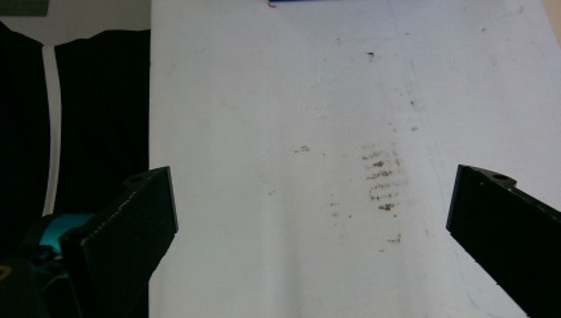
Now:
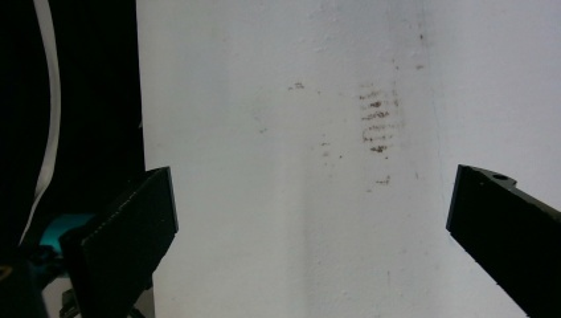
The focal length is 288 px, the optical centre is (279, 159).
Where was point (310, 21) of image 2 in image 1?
[311, 91]
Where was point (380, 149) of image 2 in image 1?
[387, 207]
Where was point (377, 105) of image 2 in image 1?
[380, 164]
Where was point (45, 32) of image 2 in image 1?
[53, 103]
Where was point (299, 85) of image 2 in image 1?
[305, 148]
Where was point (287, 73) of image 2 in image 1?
[293, 137]
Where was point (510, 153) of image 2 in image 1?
hidden
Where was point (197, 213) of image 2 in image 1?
[203, 284]
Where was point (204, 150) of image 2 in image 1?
[211, 214]
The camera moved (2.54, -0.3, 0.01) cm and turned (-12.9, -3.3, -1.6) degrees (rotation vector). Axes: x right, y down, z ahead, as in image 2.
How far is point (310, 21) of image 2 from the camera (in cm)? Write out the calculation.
In image 1: (311, 91)
Lens distortion: small
Corrected for the turn = (311, 91) rotated by (12.9, 3.3, 1.6) degrees = (334, 18)
Disparity in x = 334 − 310 = 24 px
Pixels from centre = 334 − 279 = 55 px
Depth = (focal length × move right − pixels from centre × move ahead) / disparity = (288 × 2.54 − 55 × 0.01) / 24 = (731.52 − 0.55) / 24 = 730.97 / 24 = 30.5 cm
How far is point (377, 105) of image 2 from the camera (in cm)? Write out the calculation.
In image 1: (380, 164)
Lens distortion: small
Corrected for the turn = (380, 164) rotated by (12.9, 3.3, 1.6) degrees = (402, 101)
Disparity in x = 402 − 377 = 25 px
Pixels from centre = 402 − 279 = 123 px
Depth = (focal length × move right − pixels from centre × move ahead) / disparity = (288 × 2.54 − 123 × 0.01) / 25 = (731.52 − 1.23) / 25 = 730.29 / 25 = 29.2 cm
